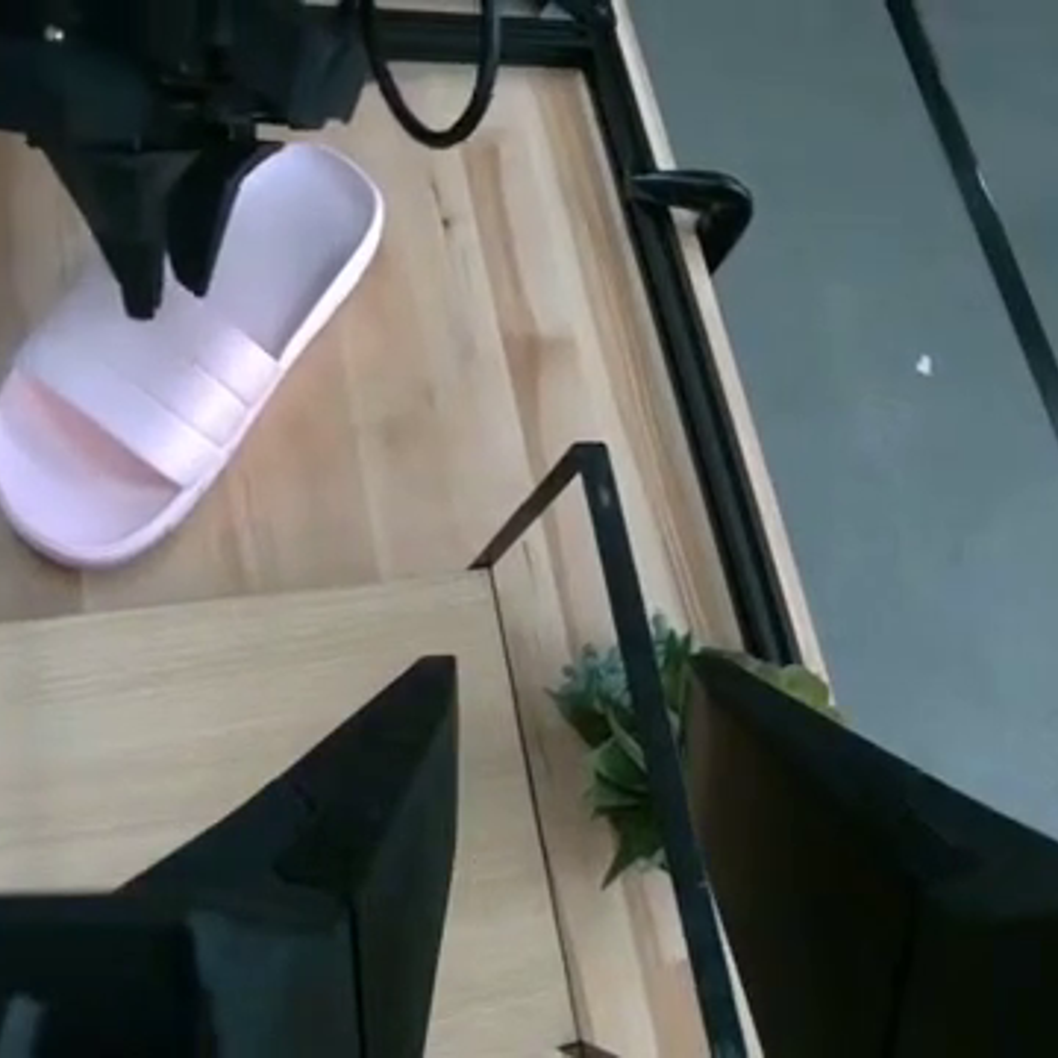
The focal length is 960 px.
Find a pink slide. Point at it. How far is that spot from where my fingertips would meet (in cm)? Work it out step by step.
Where the fingertips would meet: at (587, 693), depth ≈ 10.9 cm
Pink slide: at (133, 395), depth ≈ 41.0 cm
Forward = object depth - fingertip depth = 41.0 - 10.9 = 30.1 cm
Right of the fingertips ≈ -16.6 cm
Down from the fingertips ≈ -7.7 cm
Distance = √(forward² + right² + down²) = √(30.1² + (-16.6)² + (-7.7)²) = 35.2 cm
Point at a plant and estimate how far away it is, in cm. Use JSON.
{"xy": [583, 686], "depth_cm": 42.5}
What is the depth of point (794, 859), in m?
0.08
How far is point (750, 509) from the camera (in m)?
0.52
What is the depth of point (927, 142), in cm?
207.7
